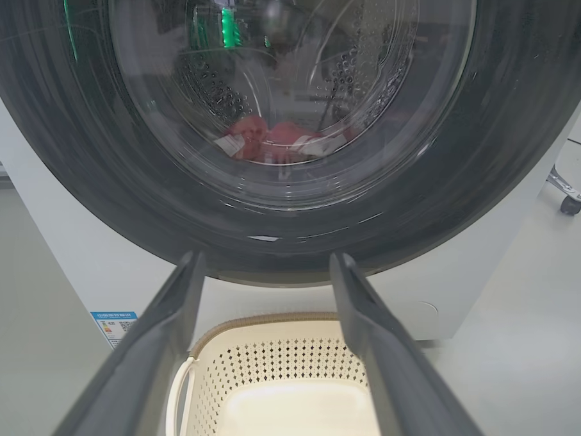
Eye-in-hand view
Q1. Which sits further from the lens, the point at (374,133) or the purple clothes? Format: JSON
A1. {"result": null}

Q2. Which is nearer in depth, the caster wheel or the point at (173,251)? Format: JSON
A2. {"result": "point at (173,251)"}

